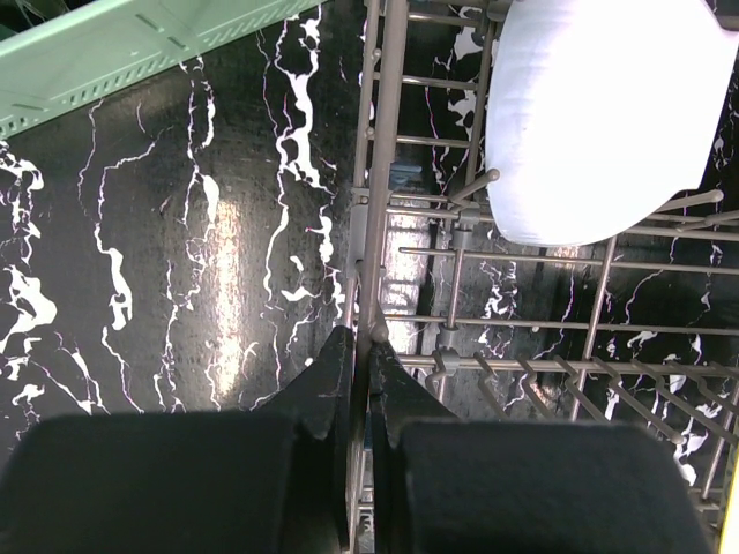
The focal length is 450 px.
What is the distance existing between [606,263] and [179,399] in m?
0.30

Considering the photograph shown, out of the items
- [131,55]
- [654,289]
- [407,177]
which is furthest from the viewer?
[654,289]

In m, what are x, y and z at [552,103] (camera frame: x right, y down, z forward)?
(0.060, -0.059, 0.148)

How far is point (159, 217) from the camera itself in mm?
266

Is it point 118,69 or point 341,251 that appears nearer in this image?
point 118,69

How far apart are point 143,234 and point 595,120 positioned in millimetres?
244

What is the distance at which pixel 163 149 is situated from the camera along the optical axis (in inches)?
10.07

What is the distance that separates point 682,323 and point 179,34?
1.175ft

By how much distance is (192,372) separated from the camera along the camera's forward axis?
29.5 cm

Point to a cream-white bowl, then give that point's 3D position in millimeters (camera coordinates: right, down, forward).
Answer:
[601,115], at (77, -56, 150)

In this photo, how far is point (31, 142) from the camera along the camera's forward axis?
0.817ft

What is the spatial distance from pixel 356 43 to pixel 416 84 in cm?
4.0

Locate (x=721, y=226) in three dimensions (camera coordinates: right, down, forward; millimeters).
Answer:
(233, -36, 296)

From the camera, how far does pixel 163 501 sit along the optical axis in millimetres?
30

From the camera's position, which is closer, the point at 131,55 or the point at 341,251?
the point at 131,55

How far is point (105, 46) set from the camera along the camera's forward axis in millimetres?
182

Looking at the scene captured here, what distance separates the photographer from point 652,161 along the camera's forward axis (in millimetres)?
162

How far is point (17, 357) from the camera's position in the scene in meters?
0.28
